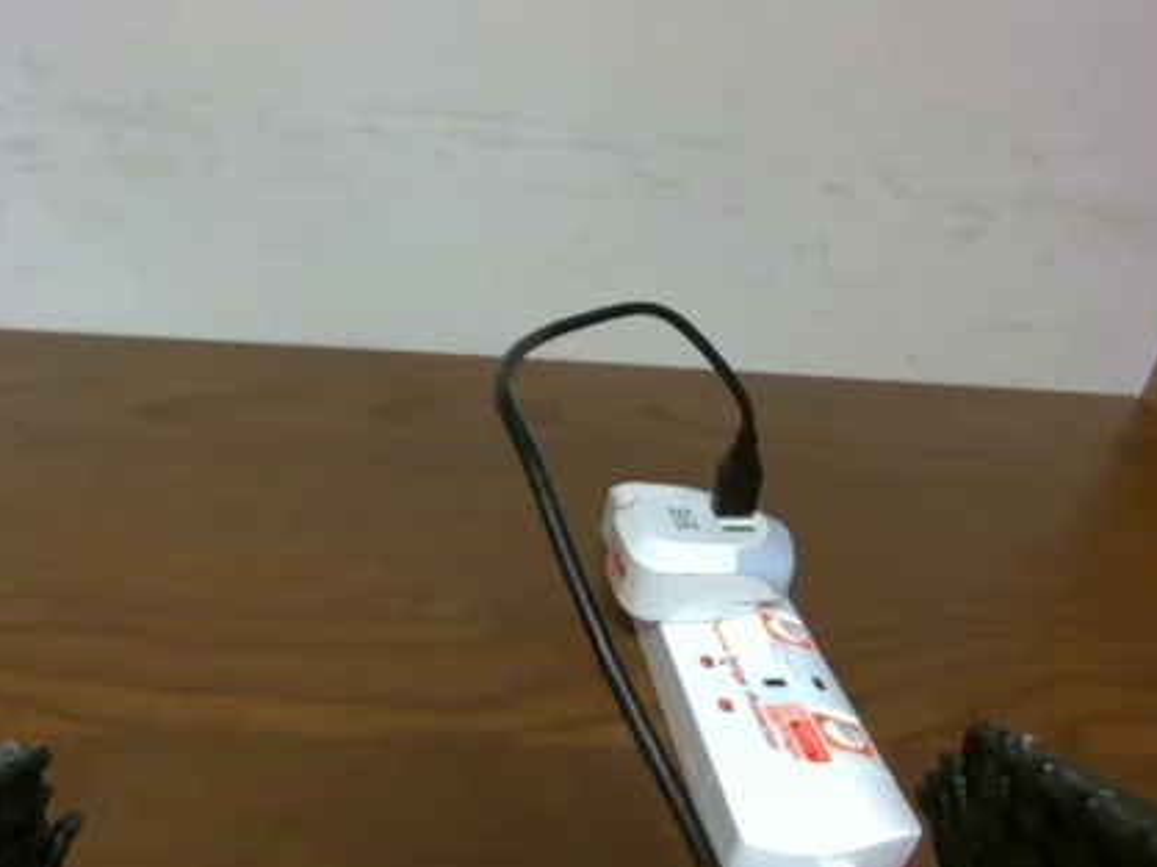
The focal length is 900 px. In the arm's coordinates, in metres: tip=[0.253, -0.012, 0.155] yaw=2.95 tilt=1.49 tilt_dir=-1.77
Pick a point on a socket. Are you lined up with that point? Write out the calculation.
Socket: pixel (770, 727)
Going straight down, the gripper lands: below the picture
Offset right in the picture ≈ 0.110 m
Offset up in the picture ≈ 0.161 m
Picture right, in the arm's axes = (cos(yaw), sin(yaw)) = (cos(2.95), sin(2.95)) = (-0.982, 0.190)
Picture up, in the arm's axes = (-sin(yaw), cos(yaw)) = (-0.190, -0.982)
Move = offset right · picture right + offset up · picture up = 0.110 · (-0.982, 0.190) + 0.161 · (-0.190, -0.982) = (-0.139, -0.137) m
Goal = tip + move = (0.253, -0.012) + (-0.139, -0.137) = (0.114, -0.149) m
Distance to move = √((-0.139)² + (-0.137)²) = 0.195 m
Lined up (within 0.02 m)? 0.195 ≥ 0.02, so no
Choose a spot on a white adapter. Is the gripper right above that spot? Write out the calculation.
White adapter: pixel (685, 541)
Going straight down, the gripper lands: below the picture
Offset right in the picture ≈ 0.089 m
Offset up in the picture ≈ 0.230 m
Picture right, in the arm's axes = (cos(yaw), sin(yaw)) = (cos(2.95), sin(2.95)) = (-0.982, 0.190)
Picture up, in the arm's axes = (-sin(yaw), cos(yaw)) = (-0.190, -0.982)
Move = offset right · picture right + offset up · picture up = 0.089 · (-0.982, 0.190) + 0.230 · (-0.190, -0.982) = (-0.131, -0.209) m
Goal = tip + move = (0.253, -0.012) + (-0.131, -0.209) = (0.122, -0.221) m
Distance to move = √((-0.131)² + (-0.209)²) = 0.247 m
Lined up (within 0.02 m)? 0.247 ≥ 0.02, so no
